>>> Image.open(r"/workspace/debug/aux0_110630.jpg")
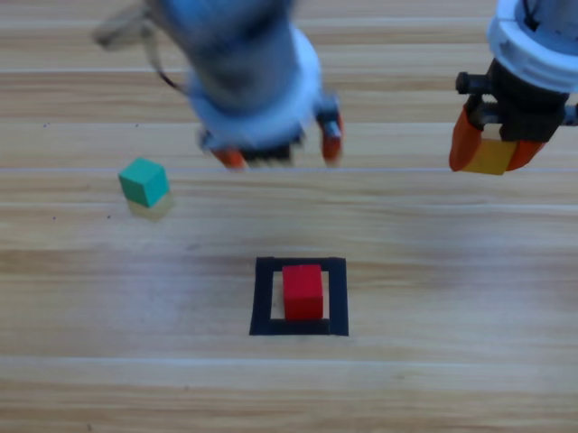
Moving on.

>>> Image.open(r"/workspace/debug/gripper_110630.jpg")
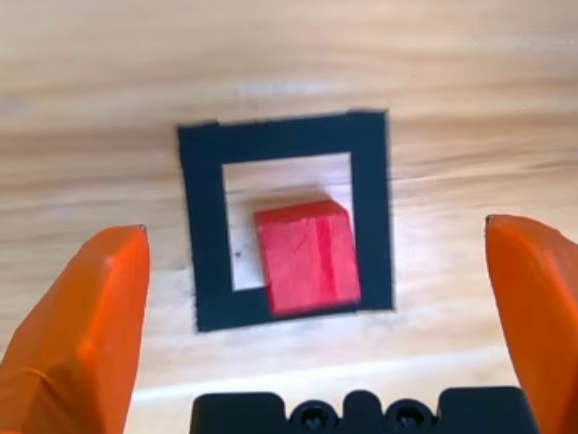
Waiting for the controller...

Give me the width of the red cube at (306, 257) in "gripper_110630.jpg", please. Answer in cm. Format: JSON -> {"estimate_cm": 4.2}
